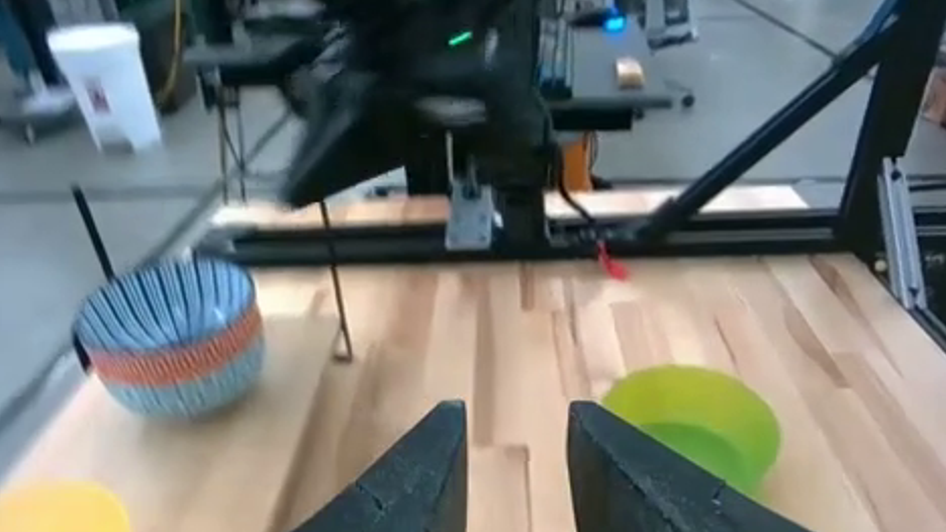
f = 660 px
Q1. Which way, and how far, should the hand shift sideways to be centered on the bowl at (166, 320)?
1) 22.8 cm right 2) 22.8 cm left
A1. 2) 22.8 cm left

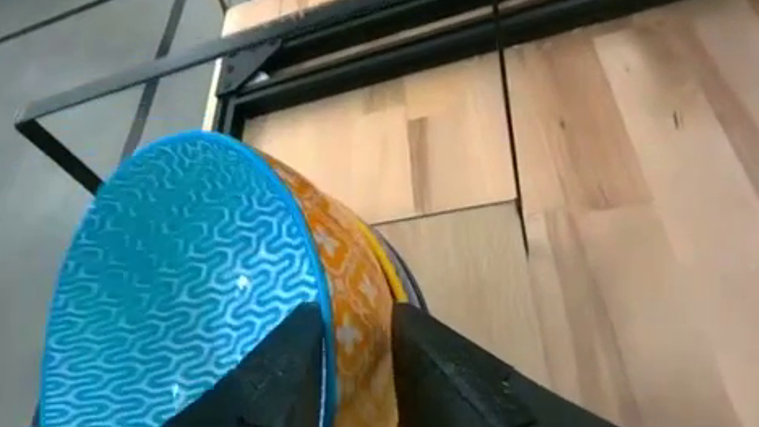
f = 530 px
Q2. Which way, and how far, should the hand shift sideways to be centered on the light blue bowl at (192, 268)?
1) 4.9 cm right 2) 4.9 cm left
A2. 2) 4.9 cm left

